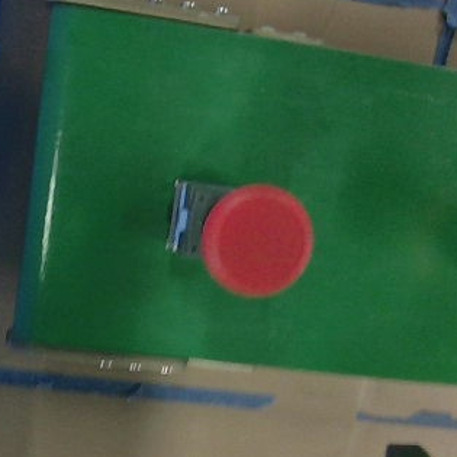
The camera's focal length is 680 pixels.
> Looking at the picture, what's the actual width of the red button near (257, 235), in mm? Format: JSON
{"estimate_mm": 44}
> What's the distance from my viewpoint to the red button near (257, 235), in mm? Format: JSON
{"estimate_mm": 271}
